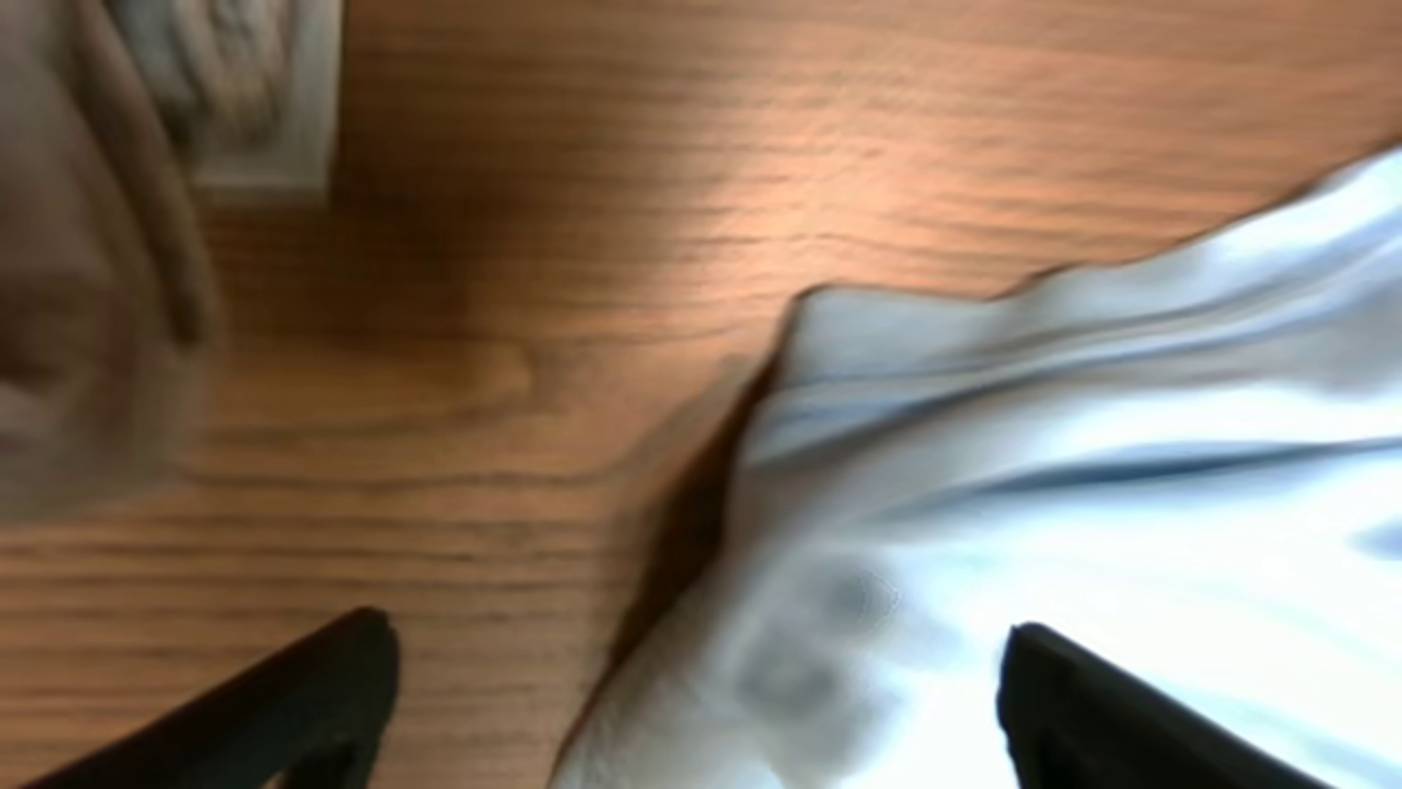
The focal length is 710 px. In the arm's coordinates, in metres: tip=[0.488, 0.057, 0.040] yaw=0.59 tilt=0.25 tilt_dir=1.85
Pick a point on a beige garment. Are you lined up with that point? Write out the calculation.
Beige garment: at (75, 373)
Where the gripper would land: (680, 517)
Error right in the picture ≈ -0.105 m
Error up in the picture ≈ 0.030 m
Picture right, in the arm's axes = (cos(yaw), sin(yaw)) = (cos(0.59), sin(0.59)) = (0.831, 0.556)
Picture up, in the arm's axes = (-sin(yaw), cos(yaw)) = (-0.556, 0.831)
Move = error right × picture right + error up × picture up = -0.105 × (0.831, 0.556) + 0.030 × (-0.556, 0.831) = (-0.104, -0.033) m
Target = tip + move = (0.488, 0.057) + (-0.104, -0.033) = (0.384, 0.024) m
Length of the move = √((-0.104)² + (-0.033)²) = 0.109 m
Lined up (within 0.02 m)? 0.109 ≥ 0.02, so no
